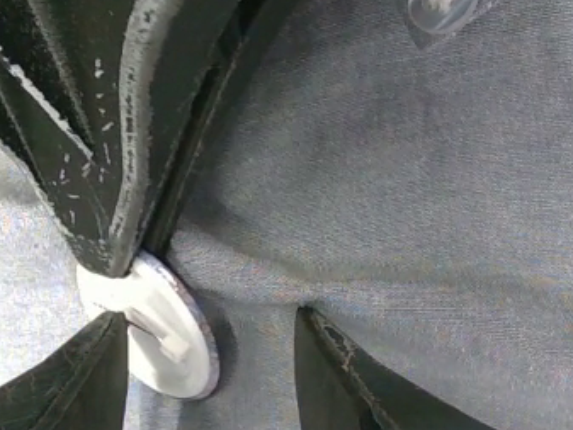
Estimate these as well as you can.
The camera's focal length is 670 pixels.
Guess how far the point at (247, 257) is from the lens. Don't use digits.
one hundred forty-eight millimetres

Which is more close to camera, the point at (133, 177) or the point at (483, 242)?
the point at (133, 177)

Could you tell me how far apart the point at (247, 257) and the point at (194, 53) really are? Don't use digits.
seventy-four millimetres

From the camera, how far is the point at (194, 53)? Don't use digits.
eighty millimetres

